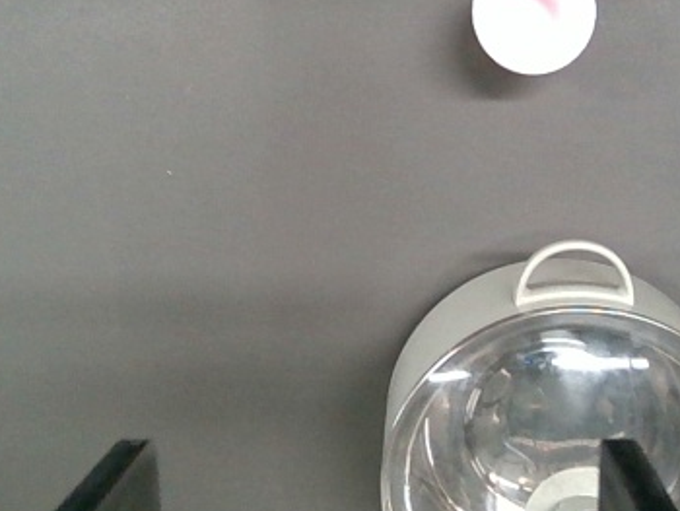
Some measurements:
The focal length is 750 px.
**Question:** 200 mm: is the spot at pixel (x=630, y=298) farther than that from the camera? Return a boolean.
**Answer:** True

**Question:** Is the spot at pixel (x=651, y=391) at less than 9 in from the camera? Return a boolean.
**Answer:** False

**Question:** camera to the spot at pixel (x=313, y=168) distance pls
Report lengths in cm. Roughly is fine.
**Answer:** 57 cm

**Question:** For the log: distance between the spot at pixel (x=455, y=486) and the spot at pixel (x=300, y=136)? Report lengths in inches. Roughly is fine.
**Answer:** 11 in

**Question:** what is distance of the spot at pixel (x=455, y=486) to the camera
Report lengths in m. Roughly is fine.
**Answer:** 0.55 m

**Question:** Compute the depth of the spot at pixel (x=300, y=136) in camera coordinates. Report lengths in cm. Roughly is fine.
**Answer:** 57 cm

